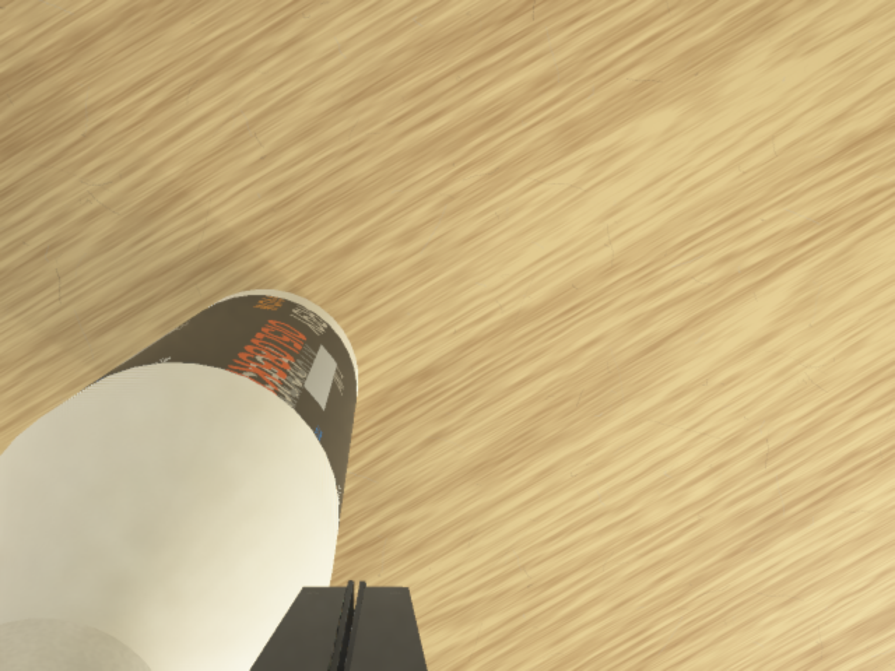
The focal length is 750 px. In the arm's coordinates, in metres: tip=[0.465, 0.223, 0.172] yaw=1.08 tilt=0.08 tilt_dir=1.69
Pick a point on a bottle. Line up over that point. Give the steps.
Bottle: at (181, 495)
Spot straight below the gripper: (375, 348)
Gap right in the picture ≈ -0.028 m
Gap up in the picture ≈ 0.008 m (measured in the arm's xy plane; from this camera angle, the point appears below the landing spot)
Picture right, in the arm's axes = (cos(yaw), sin(yaw)) = (cos(1.08), sin(1.08)) = (0.471, 0.882)
Picture up, in the arm's axes = (-sin(yaw), cos(yaw)) = (-0.882, 0.471)
Move = gap right × picture right + gap up × picture up = -0.028 × (0.471, 0.882) + 0.008 × (-0.882, 0.471) = (-0.020, -0.021) m
New position = tip + move = (0.465, 0.223) + (-0.020, -0.021) = (0.445, 0.202) m
Distance to move = √((-0.020)² + (-0.021)²) = 0.029 m
Lined up before moving (within 0.02 m)? 0.029 ≥ 0.02, so no
